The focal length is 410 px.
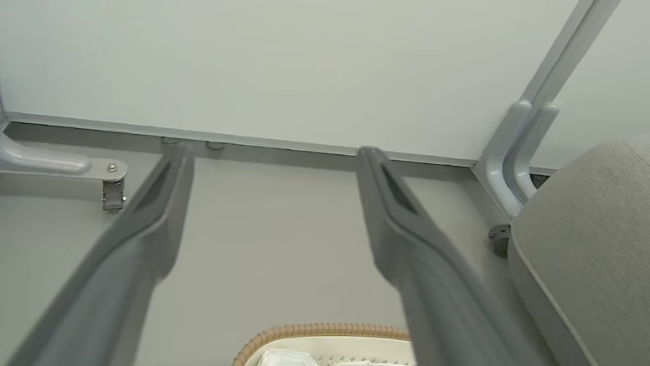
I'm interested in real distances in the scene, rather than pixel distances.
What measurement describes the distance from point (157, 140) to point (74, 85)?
0.194m

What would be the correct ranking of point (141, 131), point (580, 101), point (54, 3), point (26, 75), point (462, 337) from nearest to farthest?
point (462, 337) → point (54, 3) → point (26, 75) → point (141, 131) → point (580, 101)

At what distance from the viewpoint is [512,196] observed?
86.8 centimetres

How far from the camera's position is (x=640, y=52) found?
0.811 m

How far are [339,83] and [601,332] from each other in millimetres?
497

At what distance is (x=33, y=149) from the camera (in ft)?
1.843

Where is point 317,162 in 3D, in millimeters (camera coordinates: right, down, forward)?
(-14, -46, 884)

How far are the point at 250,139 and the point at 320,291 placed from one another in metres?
0.299

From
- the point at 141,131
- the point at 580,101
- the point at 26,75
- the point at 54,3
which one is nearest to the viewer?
the point at 54,3

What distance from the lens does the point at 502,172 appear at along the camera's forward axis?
36.55 inches

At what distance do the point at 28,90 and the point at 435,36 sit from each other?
68.9 centimetres

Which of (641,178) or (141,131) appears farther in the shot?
(141,131)

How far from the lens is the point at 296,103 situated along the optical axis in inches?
28.76

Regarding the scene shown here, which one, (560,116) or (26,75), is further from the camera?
(560,116)

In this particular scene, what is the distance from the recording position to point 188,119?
2.317 ft

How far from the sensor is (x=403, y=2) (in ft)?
2.113

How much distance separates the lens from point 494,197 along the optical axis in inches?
34.19

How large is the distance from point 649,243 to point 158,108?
2.302 feet

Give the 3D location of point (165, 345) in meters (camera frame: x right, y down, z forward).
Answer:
(-0.205, 0.211, 0.530)

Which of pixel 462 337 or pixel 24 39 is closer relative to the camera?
pixel 462 337

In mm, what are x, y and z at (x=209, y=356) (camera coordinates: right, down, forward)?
(-148, 223, 538)

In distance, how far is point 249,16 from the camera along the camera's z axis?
603 mm

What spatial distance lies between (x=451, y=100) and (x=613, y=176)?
0.298m
